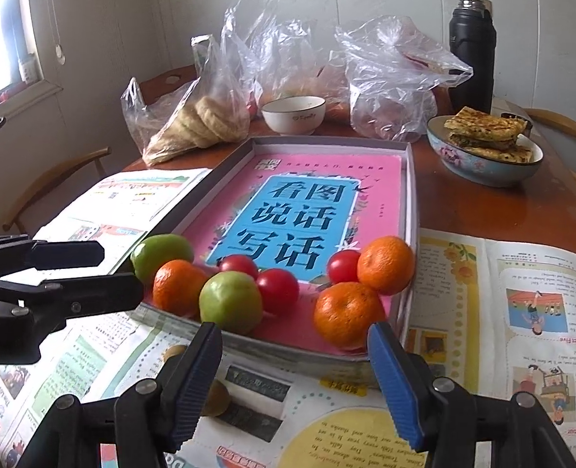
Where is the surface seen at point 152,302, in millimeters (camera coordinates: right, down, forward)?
(-113, 55, 225)

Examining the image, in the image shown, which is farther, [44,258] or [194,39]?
[194,39]

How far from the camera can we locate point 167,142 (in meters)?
0.503

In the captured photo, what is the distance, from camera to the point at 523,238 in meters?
0.244

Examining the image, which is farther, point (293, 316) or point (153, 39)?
point (153, 39)

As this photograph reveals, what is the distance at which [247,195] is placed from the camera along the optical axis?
0.346 metres

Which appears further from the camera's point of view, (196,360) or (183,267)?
(183,267)

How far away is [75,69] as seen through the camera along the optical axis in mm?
806

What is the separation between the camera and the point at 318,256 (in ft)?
0.814

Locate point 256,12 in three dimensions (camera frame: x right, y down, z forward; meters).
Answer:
(-0.064, -0.437, 0.466)

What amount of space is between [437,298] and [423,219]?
4.17 inches

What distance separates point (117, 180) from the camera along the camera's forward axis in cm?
49.6

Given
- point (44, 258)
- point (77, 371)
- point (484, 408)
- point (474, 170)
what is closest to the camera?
point (484, 408)

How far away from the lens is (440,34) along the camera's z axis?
0.802m

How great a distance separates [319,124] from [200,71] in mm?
224

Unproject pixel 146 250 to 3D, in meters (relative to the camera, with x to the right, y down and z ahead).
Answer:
(-0.114, 0.012, 0.221)

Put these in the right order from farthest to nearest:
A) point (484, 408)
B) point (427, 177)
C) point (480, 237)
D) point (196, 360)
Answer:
point (427, 177) > point (480, 237) > point (196, 360) > point (484, 408)

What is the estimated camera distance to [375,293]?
0.554 ft

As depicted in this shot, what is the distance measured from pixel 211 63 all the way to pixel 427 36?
0.360 metres

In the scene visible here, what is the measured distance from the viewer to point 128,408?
62 millimetres

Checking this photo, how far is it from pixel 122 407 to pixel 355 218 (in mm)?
253

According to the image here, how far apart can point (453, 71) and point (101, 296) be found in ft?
1.738

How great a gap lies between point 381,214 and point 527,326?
0.174m
